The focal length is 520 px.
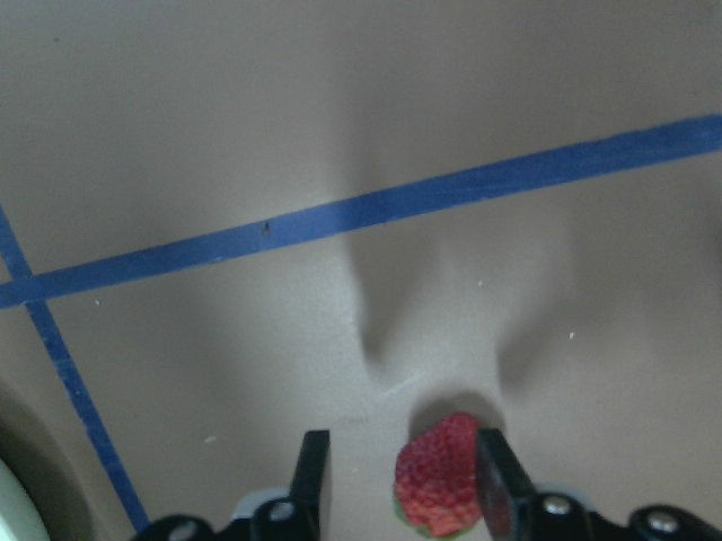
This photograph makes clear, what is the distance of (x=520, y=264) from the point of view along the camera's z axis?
15.5cm

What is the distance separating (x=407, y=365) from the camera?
0.570ft

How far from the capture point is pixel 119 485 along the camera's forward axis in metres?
0.220

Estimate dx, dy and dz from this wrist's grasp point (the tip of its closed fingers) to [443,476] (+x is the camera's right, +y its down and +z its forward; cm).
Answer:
(1.3, 0.5, 0.0)

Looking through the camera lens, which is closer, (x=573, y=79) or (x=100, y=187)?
(x=573, y=79)

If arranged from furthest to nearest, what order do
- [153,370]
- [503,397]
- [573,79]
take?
1. [153,370]
2. [503,397]
3. [573,79]

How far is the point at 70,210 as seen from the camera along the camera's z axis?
0.588 feet

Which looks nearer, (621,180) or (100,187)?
(621,180)

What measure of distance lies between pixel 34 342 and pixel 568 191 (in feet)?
0.654

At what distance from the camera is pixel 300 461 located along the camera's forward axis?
0.138 meters

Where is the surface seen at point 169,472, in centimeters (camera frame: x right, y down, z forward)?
(-7.8, 8.1, 21.2)

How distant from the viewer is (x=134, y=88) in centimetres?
16.0

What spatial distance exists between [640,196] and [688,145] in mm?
17

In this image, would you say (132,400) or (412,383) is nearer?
(412,383)

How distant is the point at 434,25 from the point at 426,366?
102 mm

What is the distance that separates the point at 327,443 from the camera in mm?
150

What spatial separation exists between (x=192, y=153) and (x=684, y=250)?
146 mm

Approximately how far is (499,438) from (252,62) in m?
0.129

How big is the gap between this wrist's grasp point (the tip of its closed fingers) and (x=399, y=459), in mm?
18

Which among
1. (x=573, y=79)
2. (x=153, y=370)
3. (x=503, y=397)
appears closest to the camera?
(x=573, y=79)

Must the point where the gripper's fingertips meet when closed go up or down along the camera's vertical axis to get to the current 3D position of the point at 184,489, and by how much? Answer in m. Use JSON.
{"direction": "down", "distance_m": 0.031}

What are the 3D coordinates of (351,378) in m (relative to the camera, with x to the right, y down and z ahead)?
(-0.004, 0.036, 0.180)

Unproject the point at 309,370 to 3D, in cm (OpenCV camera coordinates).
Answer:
(-1.8, 3.4, 18.2)

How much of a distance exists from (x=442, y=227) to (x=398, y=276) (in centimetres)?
2.1

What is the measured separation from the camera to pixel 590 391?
6.46 inches

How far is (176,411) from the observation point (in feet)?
0.658

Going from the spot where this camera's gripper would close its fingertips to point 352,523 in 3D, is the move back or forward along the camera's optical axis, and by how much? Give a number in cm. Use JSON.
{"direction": "forward", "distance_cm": 4.2}
